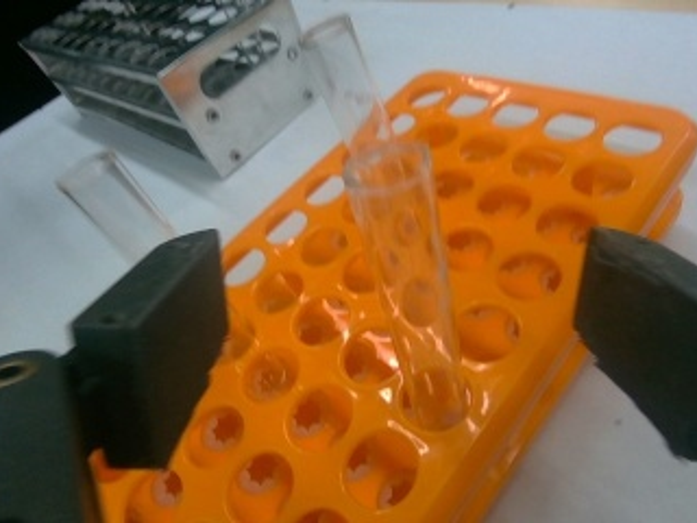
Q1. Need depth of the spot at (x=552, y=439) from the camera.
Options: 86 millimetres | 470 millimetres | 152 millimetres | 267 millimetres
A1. 152 millimetres

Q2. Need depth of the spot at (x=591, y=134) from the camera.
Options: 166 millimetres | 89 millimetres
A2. 166 millimetres

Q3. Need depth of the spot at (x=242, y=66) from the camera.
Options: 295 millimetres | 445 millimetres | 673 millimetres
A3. 295 millimetres

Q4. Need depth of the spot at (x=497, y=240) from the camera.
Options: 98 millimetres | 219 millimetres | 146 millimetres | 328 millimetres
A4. 146 millimetres

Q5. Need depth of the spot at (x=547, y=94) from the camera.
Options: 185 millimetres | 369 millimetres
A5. 185 millimetres

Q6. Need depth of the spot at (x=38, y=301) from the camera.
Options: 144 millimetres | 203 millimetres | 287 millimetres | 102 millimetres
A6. 287 millimetres

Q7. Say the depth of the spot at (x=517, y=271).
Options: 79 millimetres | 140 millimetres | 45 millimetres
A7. 140 millimetres

